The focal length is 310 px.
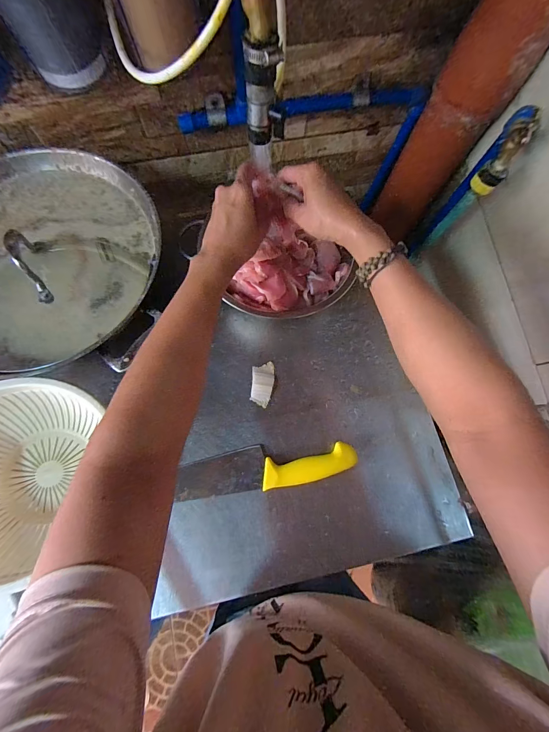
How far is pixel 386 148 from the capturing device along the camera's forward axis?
0.62 meters

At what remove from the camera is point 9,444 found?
1.338 ft

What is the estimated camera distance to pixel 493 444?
0.23 meters

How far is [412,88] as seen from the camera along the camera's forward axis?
517mm

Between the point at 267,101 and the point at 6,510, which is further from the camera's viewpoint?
the point at 6,510

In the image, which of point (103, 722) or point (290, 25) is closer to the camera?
point (103, 722)

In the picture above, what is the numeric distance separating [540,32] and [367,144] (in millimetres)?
289

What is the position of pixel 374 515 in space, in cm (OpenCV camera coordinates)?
(13.3, 19.9, 41.2)

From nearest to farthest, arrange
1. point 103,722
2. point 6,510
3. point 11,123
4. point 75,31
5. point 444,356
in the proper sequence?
point 103,722
point 444,356
point 75,31
point 6,510
point 11,123

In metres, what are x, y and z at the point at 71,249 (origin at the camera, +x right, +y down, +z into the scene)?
(-0.296, -0.171, 0.451)

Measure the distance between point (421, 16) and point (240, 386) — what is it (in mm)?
569

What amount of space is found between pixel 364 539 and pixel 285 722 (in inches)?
9.34

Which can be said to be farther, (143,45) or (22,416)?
(22,416)

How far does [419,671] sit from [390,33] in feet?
2.35

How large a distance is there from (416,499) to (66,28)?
67.6 cm

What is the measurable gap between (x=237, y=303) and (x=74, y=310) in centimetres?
23.3

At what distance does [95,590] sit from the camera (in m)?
0.16

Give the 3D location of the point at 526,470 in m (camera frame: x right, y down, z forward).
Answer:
(0.171, 0.071, 0.209)

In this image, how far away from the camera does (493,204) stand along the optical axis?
0.52 m

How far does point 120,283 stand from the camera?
1.471ft

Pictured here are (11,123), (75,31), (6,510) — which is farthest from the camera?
(11,123)

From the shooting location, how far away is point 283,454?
1.416 ft

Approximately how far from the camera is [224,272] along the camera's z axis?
0.31m
